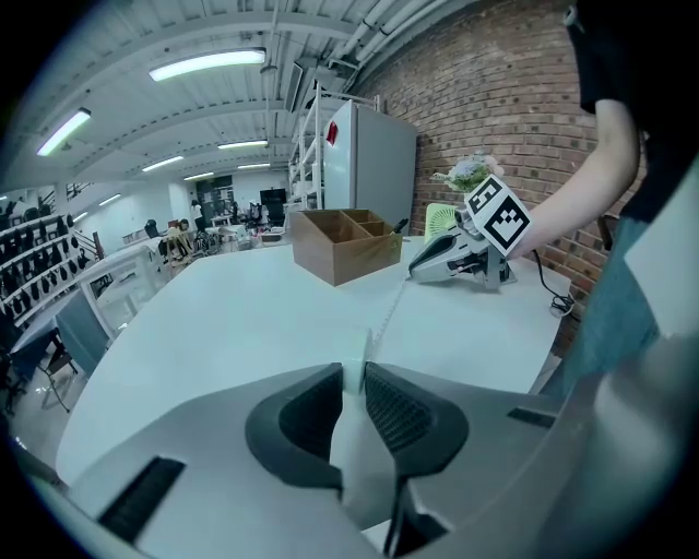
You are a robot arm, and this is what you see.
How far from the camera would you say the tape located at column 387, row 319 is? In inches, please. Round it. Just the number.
8

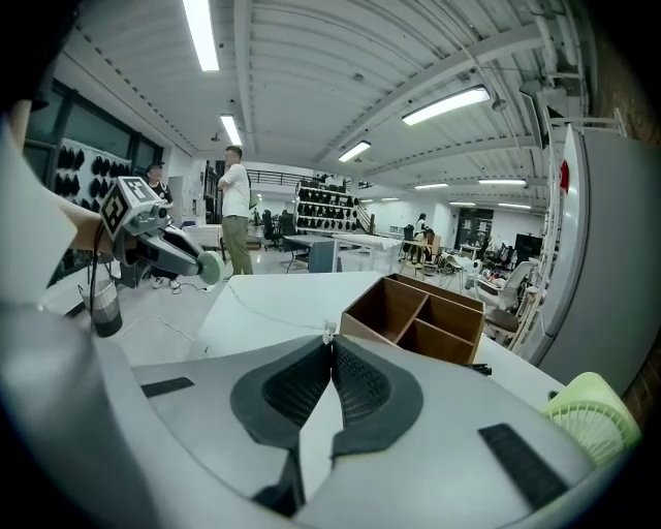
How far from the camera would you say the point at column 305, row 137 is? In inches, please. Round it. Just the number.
127

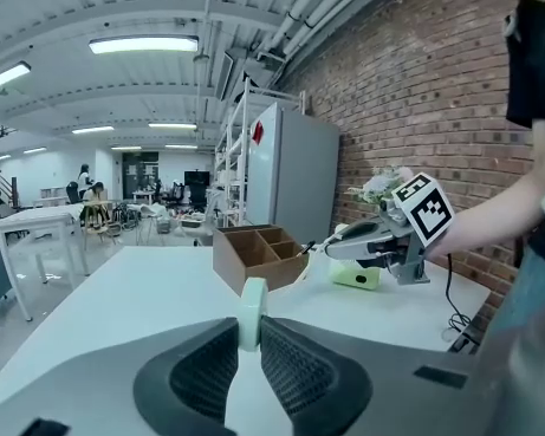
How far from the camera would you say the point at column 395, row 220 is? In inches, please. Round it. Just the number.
10

